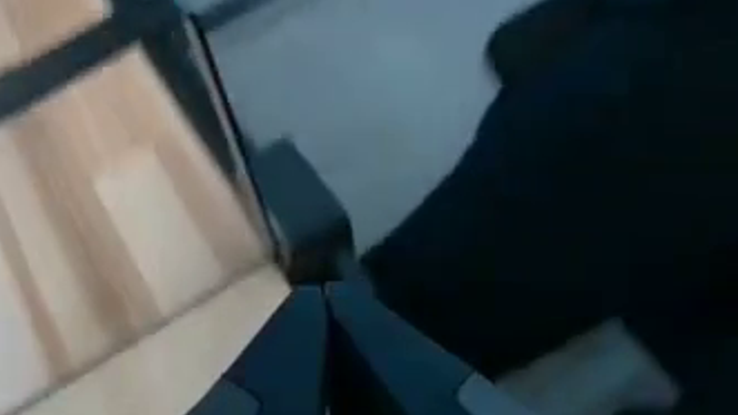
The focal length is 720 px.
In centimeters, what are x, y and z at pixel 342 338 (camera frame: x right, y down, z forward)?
(-0.4, 1.6, 8.9)

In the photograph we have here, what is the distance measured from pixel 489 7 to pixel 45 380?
1.170 metres

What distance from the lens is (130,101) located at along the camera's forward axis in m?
0.344

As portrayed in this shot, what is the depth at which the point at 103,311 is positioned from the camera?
297 millimetres

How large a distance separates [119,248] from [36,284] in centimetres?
4.0

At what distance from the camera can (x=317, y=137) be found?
120.2 centimetres

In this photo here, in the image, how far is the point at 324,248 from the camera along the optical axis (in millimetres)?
256

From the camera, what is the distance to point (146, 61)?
356mm

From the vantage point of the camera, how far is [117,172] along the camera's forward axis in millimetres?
327

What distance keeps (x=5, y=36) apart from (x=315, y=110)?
0.868 m

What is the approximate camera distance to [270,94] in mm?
1247

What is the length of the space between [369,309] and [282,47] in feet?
4.087

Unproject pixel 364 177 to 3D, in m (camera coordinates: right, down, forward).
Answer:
(-0.012, -0.048, 1.162)

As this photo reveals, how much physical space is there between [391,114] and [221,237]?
3.035 ft

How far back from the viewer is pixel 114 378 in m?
0.238

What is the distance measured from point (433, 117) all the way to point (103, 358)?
97.1cm

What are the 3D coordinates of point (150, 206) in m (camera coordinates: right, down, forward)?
(-0.100, 0.000, 0.319)

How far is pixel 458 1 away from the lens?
1328 mm
